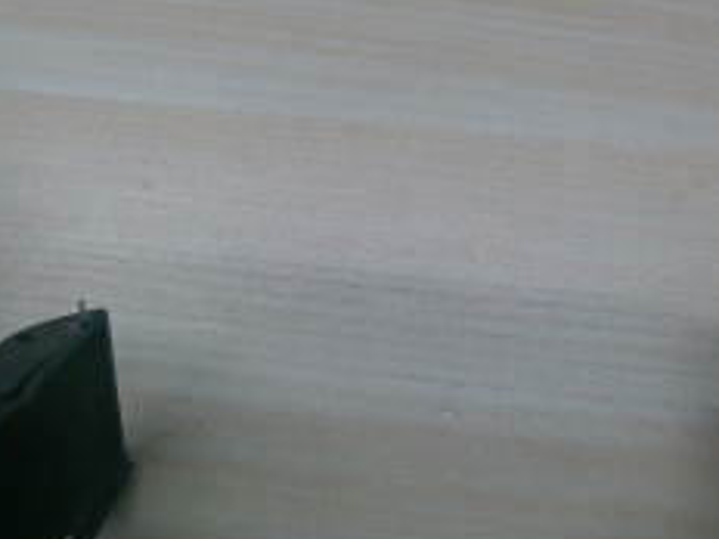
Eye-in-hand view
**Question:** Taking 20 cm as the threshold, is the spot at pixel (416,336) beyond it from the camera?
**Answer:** No.

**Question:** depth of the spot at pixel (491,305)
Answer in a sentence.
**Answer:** In this image, the depth of the spot at pixel (491,305) is roughly 10.9 cm.

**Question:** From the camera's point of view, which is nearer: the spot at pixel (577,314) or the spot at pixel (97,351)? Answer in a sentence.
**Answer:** Between the spot at pixel (577,314) and the spot at pixel (97,351), the lens is nearest to the spot at pixel (97,351).

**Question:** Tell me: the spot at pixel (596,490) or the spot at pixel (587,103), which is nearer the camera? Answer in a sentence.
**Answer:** Between the spot at pixel (596,490) and the spot at pixel (587,103), the one closer to the camera is the spot at pixel (596,490).

